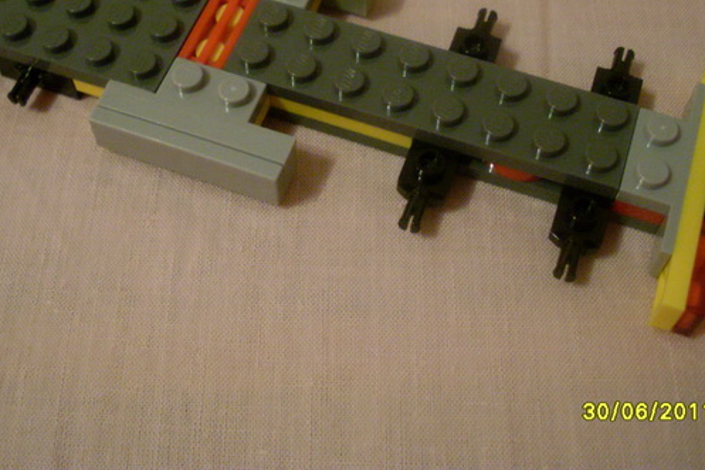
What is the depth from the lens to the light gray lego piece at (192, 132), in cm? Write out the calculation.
Edges: (98, 99), (293, 164)
Real size across the line of sight ~ 3.3 cm
Apparent size = sqrt((293 - 98)**2 + (164 - 99)**2) = 206 px
Focal length ~ 1000 px
Distance from the camera = focal length * real size / apparent size = 1000 * 3.3 / 206 = 16.0 cm
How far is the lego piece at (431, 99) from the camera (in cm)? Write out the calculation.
Edges: (241, 36), (627, 154)
Real size across the line of sight ~ 6.4 cm
Apparent size = sqrt((627 - 241)**2 + (154 - 36)**2) = 404 px
Distance from the camera = focal length * real size / apparent size = 1000 * 6.4 / 404 = 15.8 cm
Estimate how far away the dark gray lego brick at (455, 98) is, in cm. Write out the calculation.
Edges: (238, 39), (627, 153)
Real size across the line of sight ~ 6.5 cm
Apparent size = sqrt((627 - 238)**2 + (153 - 39)**2) = 405 px
Distance from the camera = focal length * real size / apparent size = 1000 * 6.5 / 405 = 16.0 cm
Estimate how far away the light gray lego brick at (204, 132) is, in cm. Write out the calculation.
Edges: (103, 90), (293, 153)
Real size across the line of sight ~ 3.2 cm
Apparent size = sqrt((293 - 103)**2 + (153 - 90)**2) = 200 px
Distance from the camera = focal length * real size / apparent size = 1000 * 3.2 / 200 = 16.0 cm
